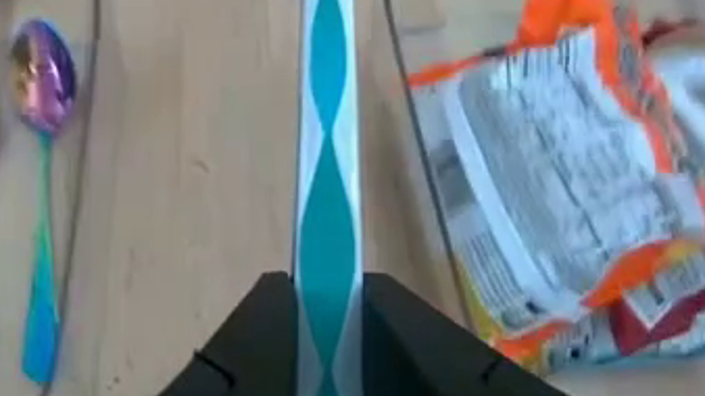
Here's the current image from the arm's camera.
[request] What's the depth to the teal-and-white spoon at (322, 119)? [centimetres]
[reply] 11.1
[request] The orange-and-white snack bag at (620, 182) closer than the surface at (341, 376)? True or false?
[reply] false
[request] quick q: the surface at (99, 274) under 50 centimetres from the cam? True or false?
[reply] true
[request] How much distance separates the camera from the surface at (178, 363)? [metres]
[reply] 0.294
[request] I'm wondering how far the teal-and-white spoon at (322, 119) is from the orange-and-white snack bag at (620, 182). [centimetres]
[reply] 17.4
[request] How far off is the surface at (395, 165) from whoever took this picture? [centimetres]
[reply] 34.1
